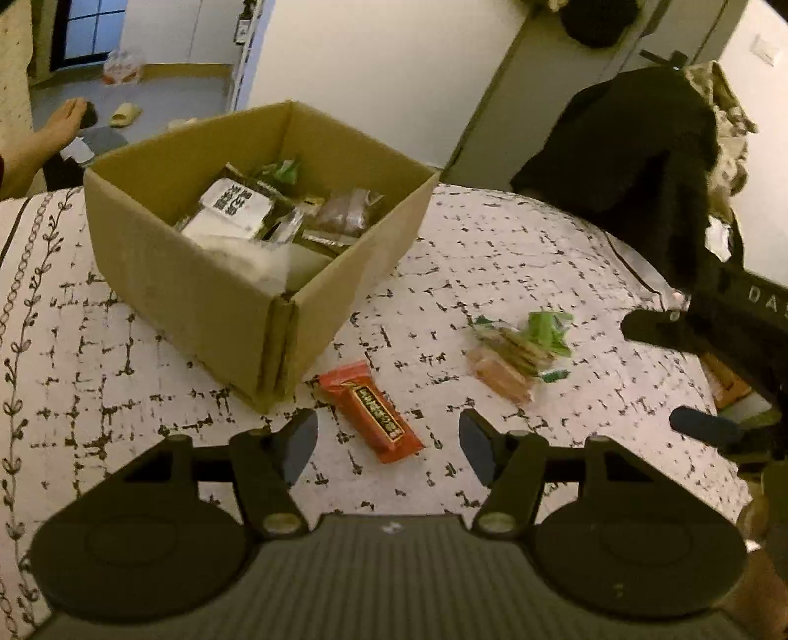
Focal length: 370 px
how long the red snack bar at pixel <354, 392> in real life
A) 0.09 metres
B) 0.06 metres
B)
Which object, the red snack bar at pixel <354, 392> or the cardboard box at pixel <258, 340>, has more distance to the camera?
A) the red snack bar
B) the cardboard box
A)
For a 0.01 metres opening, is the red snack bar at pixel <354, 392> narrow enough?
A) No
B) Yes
A)
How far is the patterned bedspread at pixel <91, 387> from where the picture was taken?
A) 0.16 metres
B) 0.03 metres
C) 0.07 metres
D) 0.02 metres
A)
